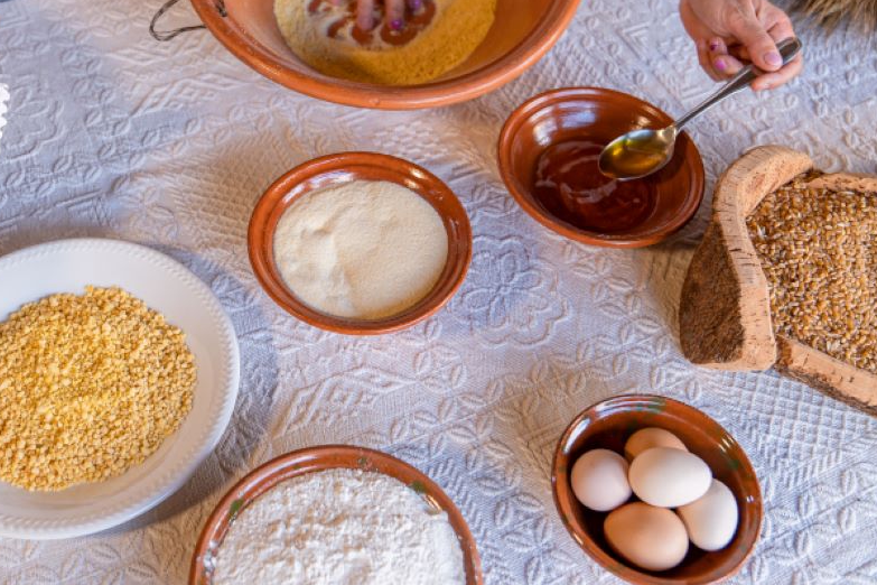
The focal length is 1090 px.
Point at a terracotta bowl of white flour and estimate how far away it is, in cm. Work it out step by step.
Position in the image: (357, 251)
Edge pixels: (246, 240), (470, 245)
Span in the image = sqrt((470 - 246)^2 + (245 - 240)^2) = 224 px
Actual span ≈ 20.2 cm
Depth = focal length * actual span / span in the image = 1090 * 20.2 / 224 = 98.3 cm
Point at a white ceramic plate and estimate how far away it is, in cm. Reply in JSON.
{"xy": [12, 295], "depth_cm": 94.4}
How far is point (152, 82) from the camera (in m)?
1.125
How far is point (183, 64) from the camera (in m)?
1.140
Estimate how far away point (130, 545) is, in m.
0.887
